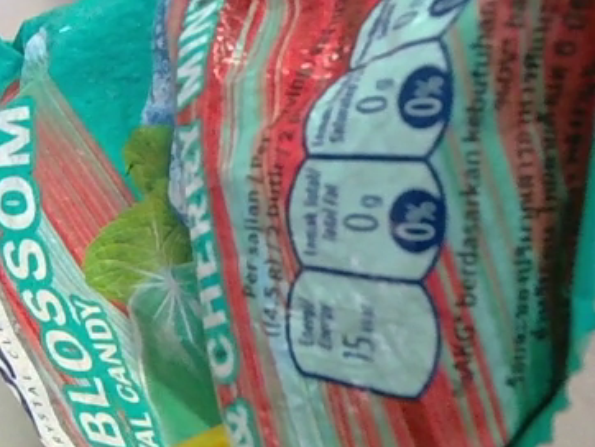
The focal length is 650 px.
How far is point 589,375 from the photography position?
46.8cm

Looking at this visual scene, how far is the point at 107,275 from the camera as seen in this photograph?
0.09 metres

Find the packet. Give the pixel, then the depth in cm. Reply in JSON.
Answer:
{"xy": [339, 179], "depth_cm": 5.6}

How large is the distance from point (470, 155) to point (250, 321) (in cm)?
2.5

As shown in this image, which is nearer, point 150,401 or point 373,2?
point 373,2

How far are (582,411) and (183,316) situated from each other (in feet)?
1.46

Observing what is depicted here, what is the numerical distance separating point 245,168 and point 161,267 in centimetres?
3.0

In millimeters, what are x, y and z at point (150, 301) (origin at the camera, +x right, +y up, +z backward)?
(-20, -11, -89)

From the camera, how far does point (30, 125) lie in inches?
3.69

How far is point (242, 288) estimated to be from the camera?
61mm

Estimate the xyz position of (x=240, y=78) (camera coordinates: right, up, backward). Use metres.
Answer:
(-0.006, 0.016, -0.069)

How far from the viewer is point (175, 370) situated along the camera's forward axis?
9.3cm

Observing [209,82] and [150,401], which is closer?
[209,82]

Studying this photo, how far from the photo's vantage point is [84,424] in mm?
111

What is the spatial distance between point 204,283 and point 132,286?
0.03 meters

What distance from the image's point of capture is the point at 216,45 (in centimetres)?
7.5

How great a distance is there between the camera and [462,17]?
5.3 centimetres

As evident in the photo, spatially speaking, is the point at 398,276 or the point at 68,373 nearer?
the point at 398,276
